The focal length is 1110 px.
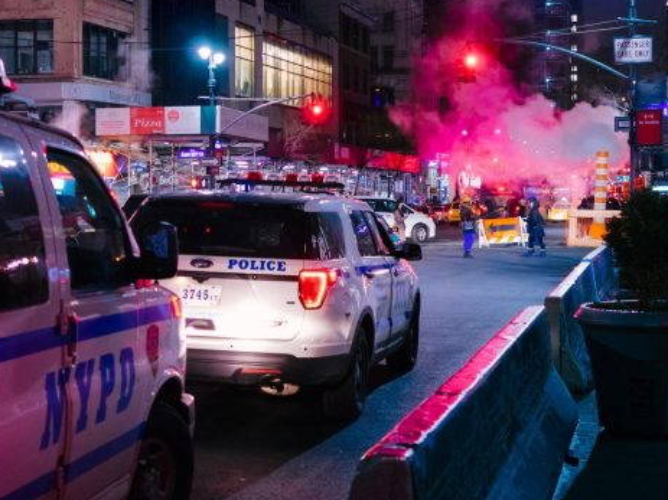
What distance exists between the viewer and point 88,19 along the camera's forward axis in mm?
46761

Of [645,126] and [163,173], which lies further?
[163,173]

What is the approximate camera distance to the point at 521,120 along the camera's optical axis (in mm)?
74462

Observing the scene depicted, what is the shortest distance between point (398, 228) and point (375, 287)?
1273 inches

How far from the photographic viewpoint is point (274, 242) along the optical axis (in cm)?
827

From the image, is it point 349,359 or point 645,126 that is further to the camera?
point 645,126

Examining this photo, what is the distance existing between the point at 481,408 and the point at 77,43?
43.6 metres

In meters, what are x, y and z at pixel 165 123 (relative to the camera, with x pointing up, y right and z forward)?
(4.56, -6.06, 39.78)

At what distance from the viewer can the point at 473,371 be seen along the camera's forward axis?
468cm

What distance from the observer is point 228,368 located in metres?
8.19

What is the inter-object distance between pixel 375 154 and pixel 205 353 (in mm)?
68102

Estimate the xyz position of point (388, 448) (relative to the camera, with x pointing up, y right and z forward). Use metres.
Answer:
(-0.58, 0.16, 3.23)

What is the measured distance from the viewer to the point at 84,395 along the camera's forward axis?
432 centimetres

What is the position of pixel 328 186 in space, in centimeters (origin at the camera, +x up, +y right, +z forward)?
(69, -6, 1194)

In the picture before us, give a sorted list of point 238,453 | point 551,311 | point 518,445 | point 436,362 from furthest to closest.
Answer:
point 436,362 → point 551,311 → point 238,453 → point 518,445

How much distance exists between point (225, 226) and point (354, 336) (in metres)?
1.31

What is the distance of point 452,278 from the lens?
79.3ft

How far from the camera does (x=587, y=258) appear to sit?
14682 millimetres

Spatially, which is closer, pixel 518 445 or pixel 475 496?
pixel 475 496

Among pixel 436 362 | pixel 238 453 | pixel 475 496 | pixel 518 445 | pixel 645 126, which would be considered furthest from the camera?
pixel 645 126

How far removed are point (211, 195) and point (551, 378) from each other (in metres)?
2.97

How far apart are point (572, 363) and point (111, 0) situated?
42838 millimetres

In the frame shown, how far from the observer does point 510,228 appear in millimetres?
40100
